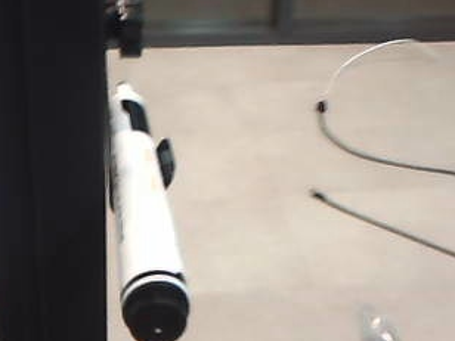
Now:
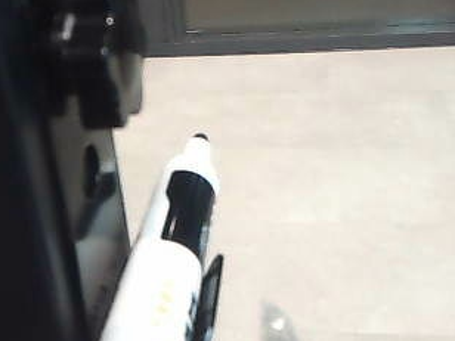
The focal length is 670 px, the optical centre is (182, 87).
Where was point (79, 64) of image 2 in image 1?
[128, 23]
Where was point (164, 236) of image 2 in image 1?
[134, 129]
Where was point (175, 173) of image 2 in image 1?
[122, 101]
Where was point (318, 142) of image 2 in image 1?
hidden
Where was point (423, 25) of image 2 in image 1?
[211, 26]
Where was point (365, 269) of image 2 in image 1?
hidden
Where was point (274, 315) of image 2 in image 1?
hidden
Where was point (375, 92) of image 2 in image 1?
[172, 86]
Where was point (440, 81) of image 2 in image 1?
[227, 76]
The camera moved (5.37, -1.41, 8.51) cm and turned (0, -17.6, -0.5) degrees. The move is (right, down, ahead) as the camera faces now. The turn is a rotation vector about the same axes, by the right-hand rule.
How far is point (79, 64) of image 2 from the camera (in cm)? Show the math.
Same point in image 1: (128, 23)
Lens distortion: small
Without the rotation = (128, 23) rotated by (0, 17.6, 0.5) degrees = (337, 22)
Shift in x = 337 - 79 = 258 px
Pixels from centre = 337 - 182 = 155 px
Depth = (focal length * move right - pixels from centre * move ahead) / shift = (670 * 5.37 - 155 * 8.51) / 258 = (3597.9 - 1319.05) / 258 = 2278.85 / 258 = 8.8 cm
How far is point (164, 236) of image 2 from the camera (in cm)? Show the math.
Same point in image 1: (134, 129)
Lens distortion: small
Without the rotation = (134, 129) rotated by (0, 17.6, 0.5) degrees = (342, 131)
Shift in x = 342 - 164 = 178 px
Pixels from centre = 342 - 182 = 160 px
Depth = (focal length * move right - pixels from centre * move ahead) / shift = (670 * 5.37 - 160 * 8.51) / 178 = (3597.9 - 1361.6) / 178 = 2236.3 / 178 = 12.6 cm
